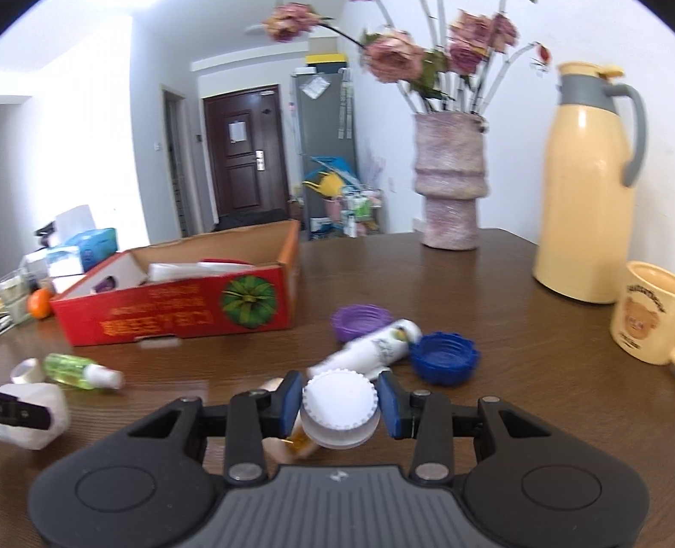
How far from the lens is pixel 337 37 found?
290.7 centimetres

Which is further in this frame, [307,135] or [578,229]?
[307,135]

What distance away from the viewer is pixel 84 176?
213.8cm

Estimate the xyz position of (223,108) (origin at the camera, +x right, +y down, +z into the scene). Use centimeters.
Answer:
(-167.0, -249.3, 404.3)

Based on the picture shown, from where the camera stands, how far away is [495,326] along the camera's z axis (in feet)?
0.96

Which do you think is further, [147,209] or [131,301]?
[147,209]

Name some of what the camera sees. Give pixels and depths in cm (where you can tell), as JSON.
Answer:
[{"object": "white ribbed cap", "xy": [339, 399], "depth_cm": 11.4}, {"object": "cream thermos", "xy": [589, 188], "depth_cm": 27.7}, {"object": "blue lid", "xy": [444, 356], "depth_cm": 23.4}, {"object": "purple lid", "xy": [361, 321], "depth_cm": 29.1}, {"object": "white tube", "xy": [374, 345], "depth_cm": 23.9}, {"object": "cream mug", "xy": [647, 311]}]

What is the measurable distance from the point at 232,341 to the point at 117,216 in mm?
2831

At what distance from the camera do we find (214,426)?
0.274 ft

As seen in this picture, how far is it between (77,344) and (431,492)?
1.498 ft

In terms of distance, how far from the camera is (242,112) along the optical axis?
4.12 meters

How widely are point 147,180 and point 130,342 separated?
2.87 meters

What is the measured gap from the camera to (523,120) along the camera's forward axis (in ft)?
1.98

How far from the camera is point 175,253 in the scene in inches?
19.88

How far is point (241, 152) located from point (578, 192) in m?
4.70

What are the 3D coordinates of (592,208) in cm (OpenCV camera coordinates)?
(29.9, -8.7, 28.1)

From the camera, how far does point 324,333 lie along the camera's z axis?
0.31 metres

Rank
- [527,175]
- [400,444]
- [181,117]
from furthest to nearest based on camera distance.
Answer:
[181,117]
[527,175]
[400,444]
